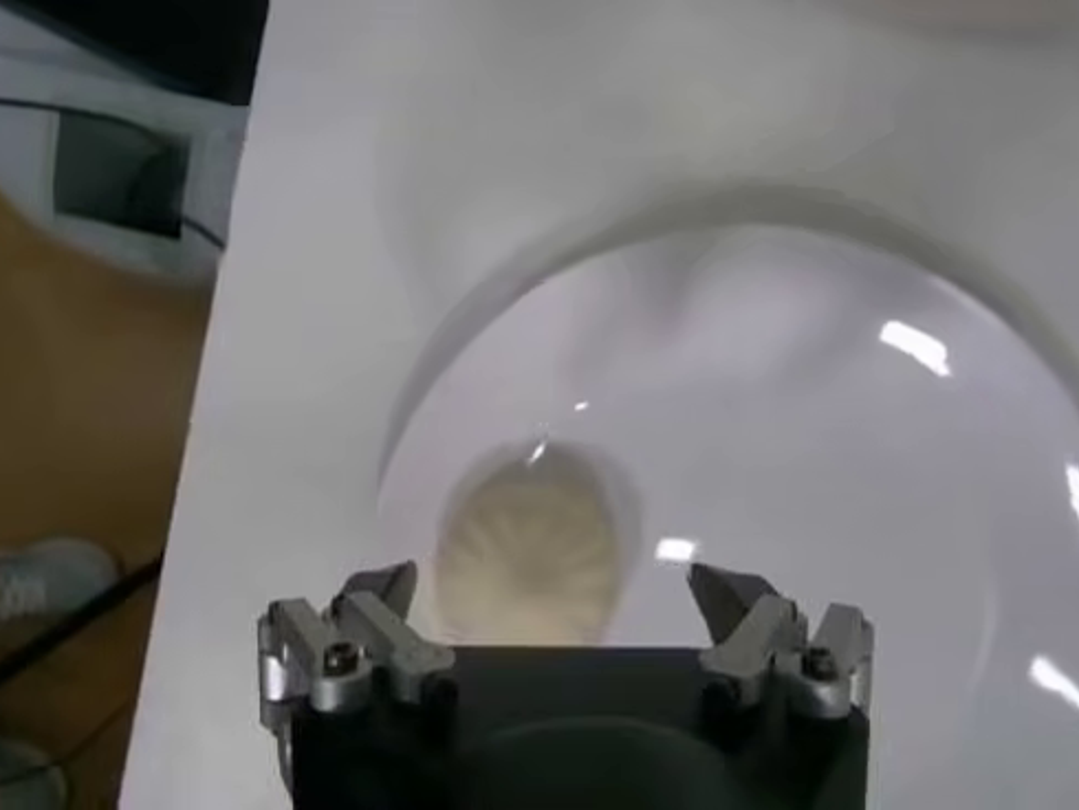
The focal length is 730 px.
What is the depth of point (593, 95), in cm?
31.8
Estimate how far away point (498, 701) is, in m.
0.147
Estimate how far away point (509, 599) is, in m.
0.278
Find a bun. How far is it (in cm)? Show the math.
Position in the image: (536, 540)
Edge pixels: (437, 543), (617, 543)
Span in the image = 617 − 437 = 180 px
Actual span ≈ 7.4 cm
Distance = focal length × actual span / span in the image = 730 × 7.4 / 180 = 30.0 cm
